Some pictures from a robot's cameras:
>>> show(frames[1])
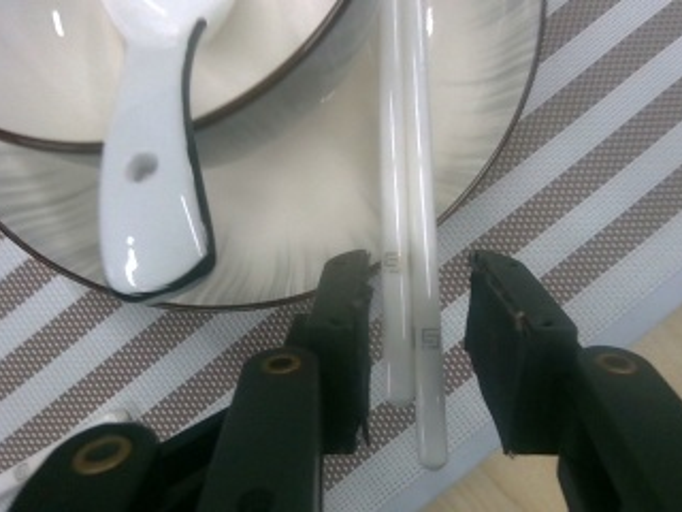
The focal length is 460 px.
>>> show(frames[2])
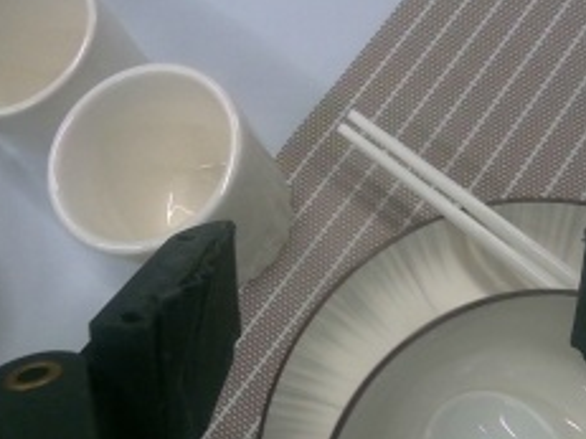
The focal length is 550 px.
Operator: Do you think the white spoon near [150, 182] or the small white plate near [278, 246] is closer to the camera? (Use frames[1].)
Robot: white spoon
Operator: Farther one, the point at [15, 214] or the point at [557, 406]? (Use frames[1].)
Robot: point at [15, 214]
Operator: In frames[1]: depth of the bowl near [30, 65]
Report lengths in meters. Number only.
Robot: 0.130
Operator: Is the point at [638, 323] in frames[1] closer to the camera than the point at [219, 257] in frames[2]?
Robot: no
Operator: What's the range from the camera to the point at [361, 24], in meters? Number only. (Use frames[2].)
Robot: 0.250
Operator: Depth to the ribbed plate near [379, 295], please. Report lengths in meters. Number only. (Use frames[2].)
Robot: 0.191
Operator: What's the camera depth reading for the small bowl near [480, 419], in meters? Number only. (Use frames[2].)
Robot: 0.161
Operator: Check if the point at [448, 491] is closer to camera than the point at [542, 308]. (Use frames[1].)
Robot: no
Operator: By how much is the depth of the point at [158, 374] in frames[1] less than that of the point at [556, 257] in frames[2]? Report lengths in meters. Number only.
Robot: 0.025
